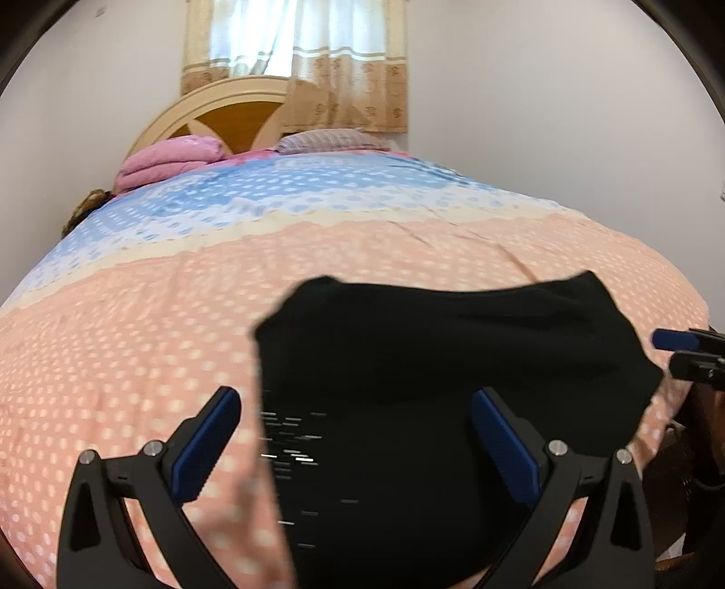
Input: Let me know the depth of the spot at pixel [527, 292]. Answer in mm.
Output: Roughly 167 millimeters.
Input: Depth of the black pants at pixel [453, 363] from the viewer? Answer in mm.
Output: Roughly 129 millimeters.
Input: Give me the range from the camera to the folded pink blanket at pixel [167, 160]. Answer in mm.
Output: Roughly 1004 millimeters.
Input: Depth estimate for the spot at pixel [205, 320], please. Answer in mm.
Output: Roughly 220 millimeters.
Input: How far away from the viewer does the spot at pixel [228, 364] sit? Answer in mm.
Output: Roughly 178 millimeters.
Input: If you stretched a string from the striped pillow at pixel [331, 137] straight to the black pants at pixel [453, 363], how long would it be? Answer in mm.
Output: Roughly 1605 millimeters.
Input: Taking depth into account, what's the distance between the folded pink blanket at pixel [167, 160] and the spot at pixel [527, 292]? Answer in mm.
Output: Roughly 1533 millimeters.
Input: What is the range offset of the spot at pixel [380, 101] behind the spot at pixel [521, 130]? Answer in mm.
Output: Roughly 340 millimeters.
